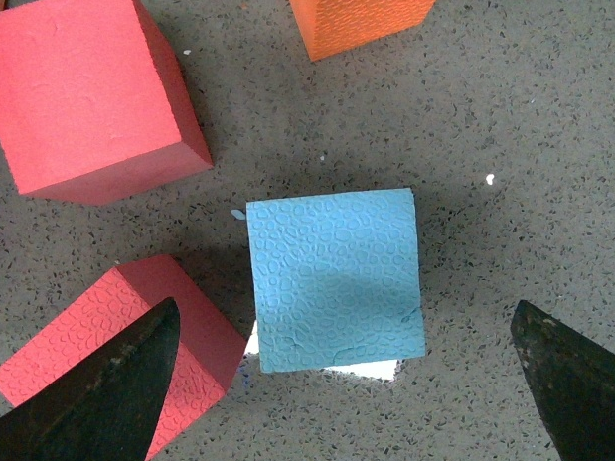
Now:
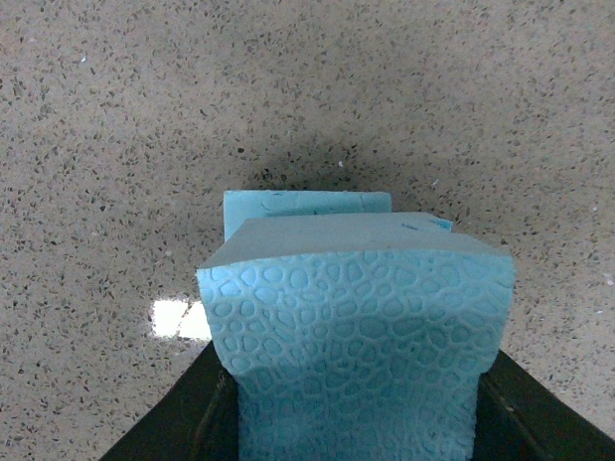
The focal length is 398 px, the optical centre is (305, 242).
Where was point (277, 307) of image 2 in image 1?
moved
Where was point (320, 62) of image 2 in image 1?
out of view
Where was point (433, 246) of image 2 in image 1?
moved
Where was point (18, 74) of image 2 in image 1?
[472, 106]
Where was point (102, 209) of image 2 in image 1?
[523, 239]
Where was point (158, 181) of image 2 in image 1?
[576, 221]
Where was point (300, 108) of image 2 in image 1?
out of view
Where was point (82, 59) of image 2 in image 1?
[529, 100]
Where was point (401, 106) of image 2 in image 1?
out of view
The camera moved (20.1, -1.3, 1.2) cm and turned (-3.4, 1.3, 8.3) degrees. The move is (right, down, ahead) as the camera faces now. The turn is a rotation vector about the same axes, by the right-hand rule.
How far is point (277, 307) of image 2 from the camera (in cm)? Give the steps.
Match in image 1: it moved, so can't triangulate
Depth ≈ 7.2 cm
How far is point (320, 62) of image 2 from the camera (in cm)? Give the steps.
Match in image 1: out of view, so can't triangulate
Depth ≈ 19.3 cm
